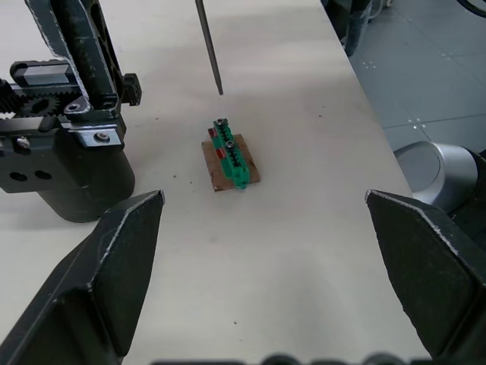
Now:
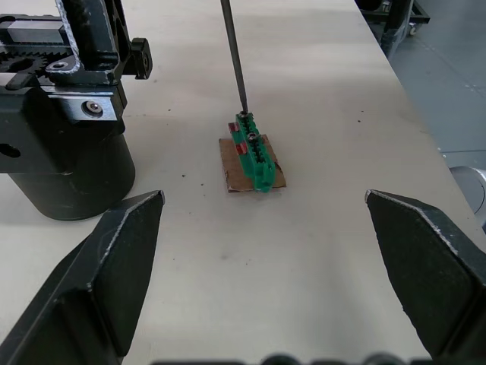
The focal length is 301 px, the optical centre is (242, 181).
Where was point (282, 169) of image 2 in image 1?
[255, 166]
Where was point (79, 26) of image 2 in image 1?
[87, 78]
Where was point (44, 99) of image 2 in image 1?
[67, 135]
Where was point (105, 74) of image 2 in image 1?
[110, 112]
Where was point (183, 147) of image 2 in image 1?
[172, 151]
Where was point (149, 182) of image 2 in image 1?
[147, 184]
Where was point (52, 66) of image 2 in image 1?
[68, 108]
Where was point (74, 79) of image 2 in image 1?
[86, 117]
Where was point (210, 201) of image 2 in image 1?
[199, 196]
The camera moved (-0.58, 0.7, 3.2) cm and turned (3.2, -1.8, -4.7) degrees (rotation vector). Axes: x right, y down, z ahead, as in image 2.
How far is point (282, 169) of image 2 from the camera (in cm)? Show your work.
In image 1: (255, 166)
Lens distortion: small
Corrected for the turn = (255, 166) rotated by (-3.2, 1.8, 4.7) degrees = (265, 184)
Shift in x = 265 − 282 = -17 px
Pixels from centre = 265 − 242 = 23 px
Depth = (focal length × move right − pixels from centre × move ahead) ÷ shift = (301 × (-0.58) − 23 × 3.2) ÷ (-17) = (-174.58 − 73.6) ÷ (-17) = -248.18 ÷ (-17) = 14.6 cm
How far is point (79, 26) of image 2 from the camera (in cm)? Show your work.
In image 1: (87, 78)
Lens distortion: small
Corrected for the turn = (87, 78) rotated by (-3.2, 1.8, 4.7) degrees = (109, 86)
Shift in y = 86 − 26 = 60 px
Pixels from centre = 86 − 181 = -95 px
Depth = (focal length × move down − pixels from centre × move ahead) ÷ shift = (301 × 0.7 − (-95) × 3.2) ÷ 60 = (210.7 − (-304)) ÷ 60 = 514.7 ÷ 60 = 8.6 cm
